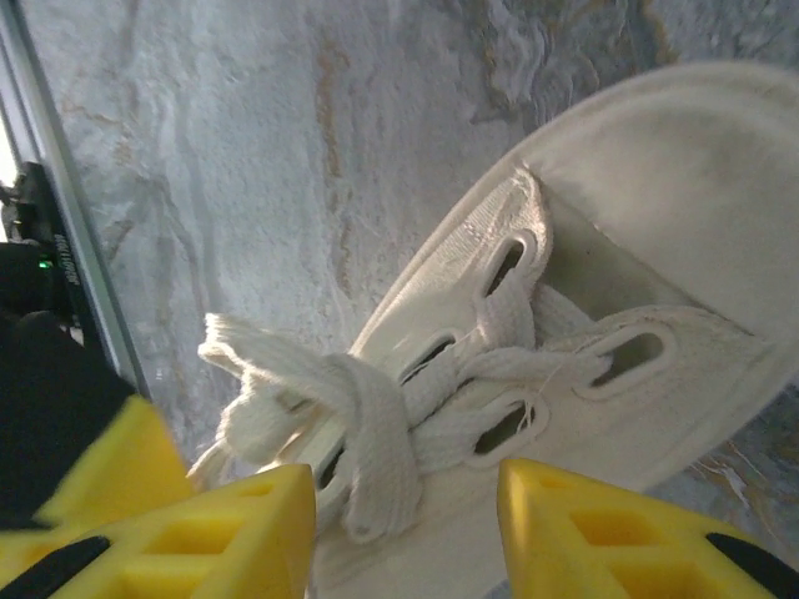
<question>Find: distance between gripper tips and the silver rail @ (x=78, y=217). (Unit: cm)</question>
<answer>Roughly 37 cm.</answer>
